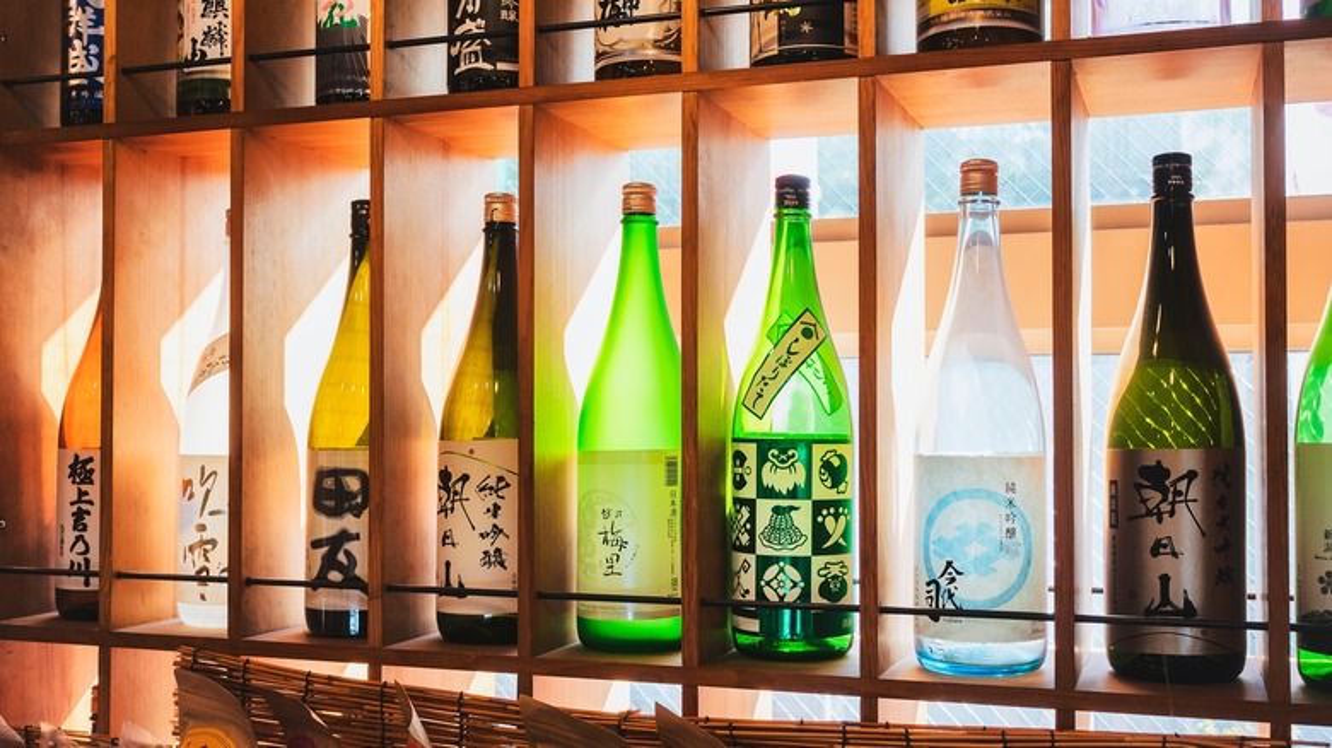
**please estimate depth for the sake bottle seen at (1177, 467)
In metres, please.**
1.55 m.

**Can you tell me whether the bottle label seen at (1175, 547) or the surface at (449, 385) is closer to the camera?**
The bottle label seen at (1175, 547).

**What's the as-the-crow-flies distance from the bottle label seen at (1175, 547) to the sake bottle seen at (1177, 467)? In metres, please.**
0.06 m.

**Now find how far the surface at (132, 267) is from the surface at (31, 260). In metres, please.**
0.12 m.

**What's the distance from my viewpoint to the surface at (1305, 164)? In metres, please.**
1.93 m.

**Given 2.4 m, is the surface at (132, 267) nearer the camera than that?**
Yes.

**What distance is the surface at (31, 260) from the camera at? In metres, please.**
1.92 m.

